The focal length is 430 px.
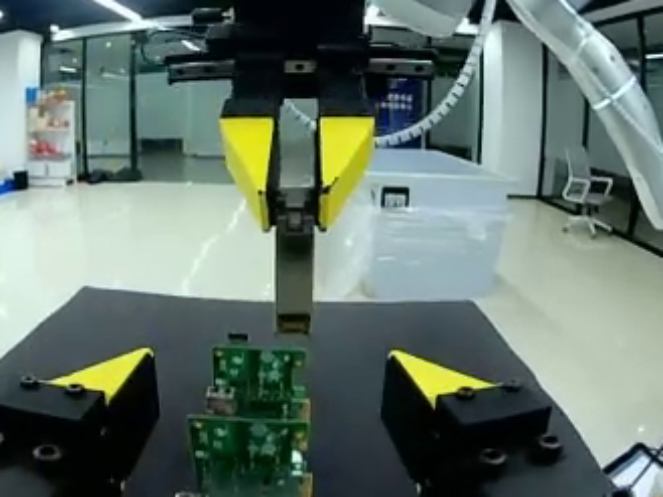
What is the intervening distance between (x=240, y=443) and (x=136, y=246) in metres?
3.425

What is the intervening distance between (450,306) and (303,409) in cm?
48.3

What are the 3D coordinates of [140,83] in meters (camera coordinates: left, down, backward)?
(2.672, -2.299, -5.199)

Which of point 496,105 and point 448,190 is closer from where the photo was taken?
point 448,190

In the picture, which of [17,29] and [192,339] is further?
[17,29]

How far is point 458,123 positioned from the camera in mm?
5348

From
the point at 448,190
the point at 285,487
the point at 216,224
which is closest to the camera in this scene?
the point at 285,487

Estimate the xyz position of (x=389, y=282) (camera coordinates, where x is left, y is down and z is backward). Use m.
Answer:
(-0.347, 0.205, -2.504)

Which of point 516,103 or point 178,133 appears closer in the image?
point 516,103

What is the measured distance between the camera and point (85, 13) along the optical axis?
4.413 m

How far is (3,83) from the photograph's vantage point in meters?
4.320

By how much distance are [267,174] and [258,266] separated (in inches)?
117.03

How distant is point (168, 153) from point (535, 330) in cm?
508.1

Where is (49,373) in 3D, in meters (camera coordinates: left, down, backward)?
(0.338, 0.165, -0.422)

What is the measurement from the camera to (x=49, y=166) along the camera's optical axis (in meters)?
4.985

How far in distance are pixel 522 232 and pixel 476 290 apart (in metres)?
2.099

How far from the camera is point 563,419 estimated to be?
0.410 meters

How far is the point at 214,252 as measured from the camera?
10.708 ft

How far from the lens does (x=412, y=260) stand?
2477 mm

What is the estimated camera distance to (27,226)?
346.7 centimetres

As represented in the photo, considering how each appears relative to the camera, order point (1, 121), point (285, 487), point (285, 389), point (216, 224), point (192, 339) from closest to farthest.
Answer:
point (285, 487) < point (285, 389) < point (192, 339) < point (216, 224) < point (1, 121)

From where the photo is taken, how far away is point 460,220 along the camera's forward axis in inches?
96.56

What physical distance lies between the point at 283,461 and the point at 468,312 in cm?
53.7
